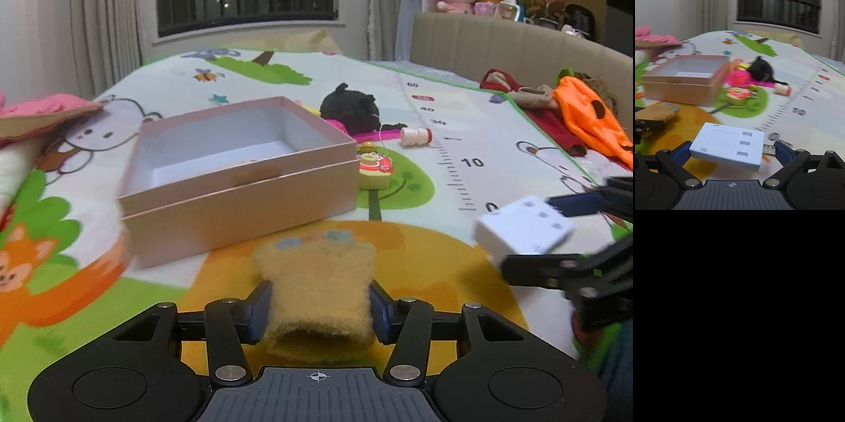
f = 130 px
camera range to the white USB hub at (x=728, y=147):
123mm
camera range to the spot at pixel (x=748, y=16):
1870mm
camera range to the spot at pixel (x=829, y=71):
599mm
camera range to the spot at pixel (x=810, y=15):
1673mm
